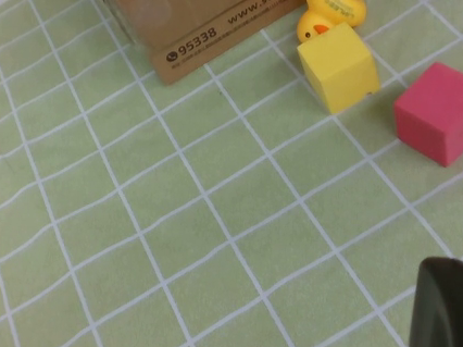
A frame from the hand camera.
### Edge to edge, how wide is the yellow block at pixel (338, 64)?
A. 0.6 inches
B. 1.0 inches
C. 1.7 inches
C

